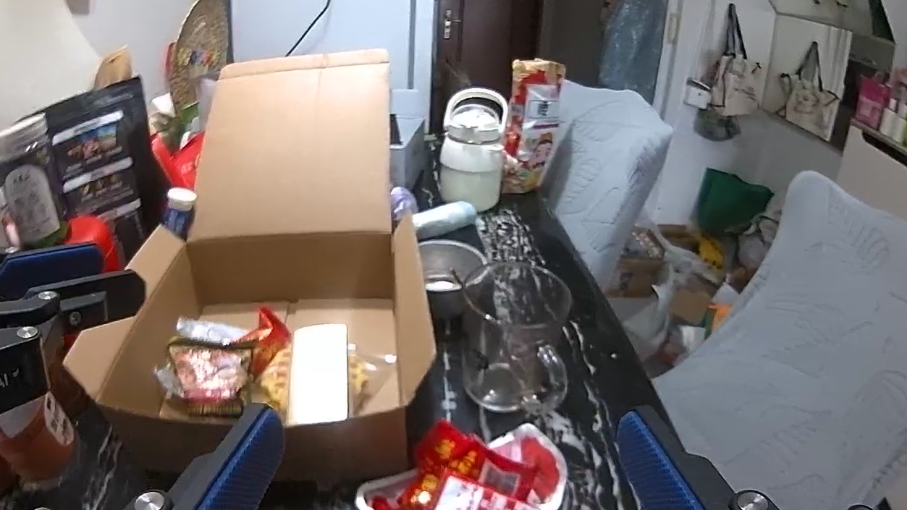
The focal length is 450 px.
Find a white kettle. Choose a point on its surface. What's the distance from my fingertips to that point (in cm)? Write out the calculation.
Where the fingertips would meet: pixel (455, 404), depth ≈ 12.9 cm
White kettle: pixel (478, 112), depth ≈ 64.9 cm
Forward = object depth − fingertip depth = 64.9 − 12.9 = 52.0 cm
Right of the fingertips ≈ 4.0 cm
Down from the fingertips ≈ -29.5 cm
Straight-line distance = √(forward² + right² + down²) = √(52.0² + 4.0² + (-29.5)²) = 59.9 cm
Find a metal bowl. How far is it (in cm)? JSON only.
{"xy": [446, 262], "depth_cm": 52.0}
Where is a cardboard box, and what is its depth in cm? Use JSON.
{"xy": [293, 233], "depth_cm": 44.5}
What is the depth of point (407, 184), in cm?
71.7
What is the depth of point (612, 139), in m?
0.71
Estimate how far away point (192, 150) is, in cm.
55.9
